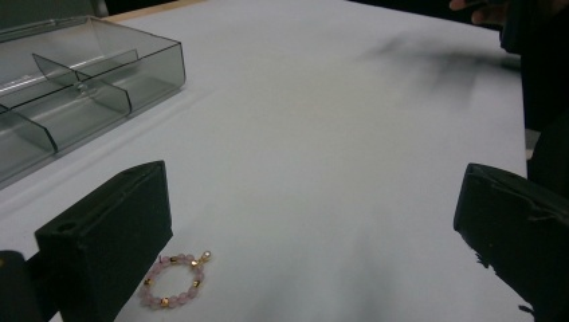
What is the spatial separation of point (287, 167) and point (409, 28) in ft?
1.299

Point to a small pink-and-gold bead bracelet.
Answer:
(175, 281)

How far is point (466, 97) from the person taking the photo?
30.5 cm

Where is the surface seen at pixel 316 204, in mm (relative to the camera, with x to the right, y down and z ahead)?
(20, 27, 183)

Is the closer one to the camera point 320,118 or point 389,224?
point 389,224

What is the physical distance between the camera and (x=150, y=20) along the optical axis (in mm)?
420

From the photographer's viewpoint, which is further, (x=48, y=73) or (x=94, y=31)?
(x=94, y=31)

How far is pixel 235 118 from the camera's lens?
24.7cm

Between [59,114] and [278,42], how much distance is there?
0.911 feet

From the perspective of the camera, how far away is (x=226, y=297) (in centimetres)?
13.7

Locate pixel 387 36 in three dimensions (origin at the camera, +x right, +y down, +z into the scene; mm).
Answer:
(153, -186, 433)

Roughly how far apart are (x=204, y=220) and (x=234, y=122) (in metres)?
0.100

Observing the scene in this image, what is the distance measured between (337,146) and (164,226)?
16.6 centimetres

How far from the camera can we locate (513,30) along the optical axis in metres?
0.307

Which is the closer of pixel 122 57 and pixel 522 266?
pixel 522 266

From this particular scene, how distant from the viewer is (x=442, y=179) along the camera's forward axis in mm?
208

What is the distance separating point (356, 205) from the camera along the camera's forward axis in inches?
7.25

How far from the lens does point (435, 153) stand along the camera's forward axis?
230 millimetres
